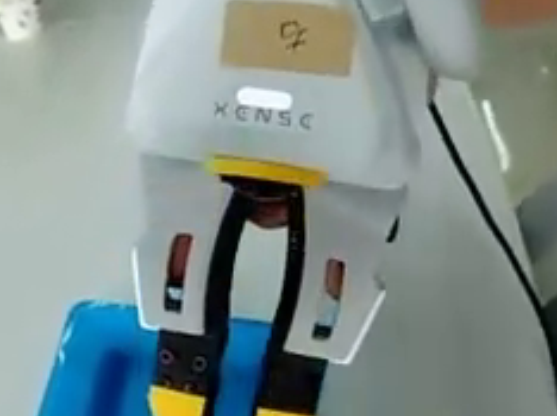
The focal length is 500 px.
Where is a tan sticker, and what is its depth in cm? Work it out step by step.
Location: (270, 34)
Edges: (223, 29), (354, 43)
Size in the image = √((354 - 223)² + (43 - 29)²) = 132 px
True size ≈ 2.5 cm
Depth = focal length × true size / size in the image = 500 × 2.5 / 132 = 9.5 cm
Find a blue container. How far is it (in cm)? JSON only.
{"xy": [96, 414], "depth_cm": 26.8}
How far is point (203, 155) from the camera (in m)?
0.10
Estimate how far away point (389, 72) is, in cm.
9.8
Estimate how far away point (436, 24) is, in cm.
8.8
